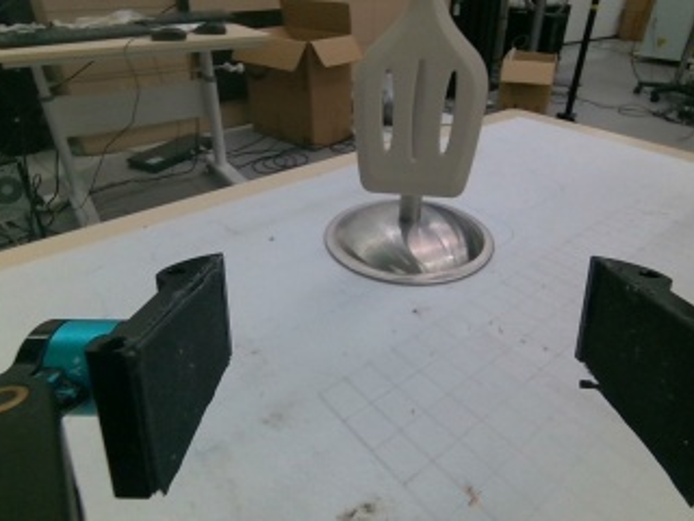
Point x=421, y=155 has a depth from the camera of 33.6 cm.
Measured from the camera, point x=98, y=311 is 33.9 cm away.
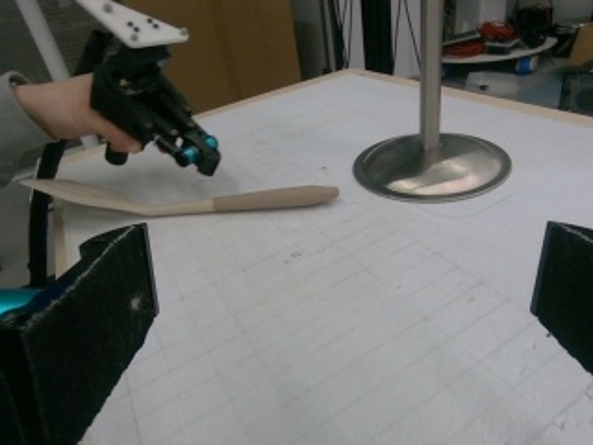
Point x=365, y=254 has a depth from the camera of 29.3 cm.
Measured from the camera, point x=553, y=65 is 252.1 cm away.
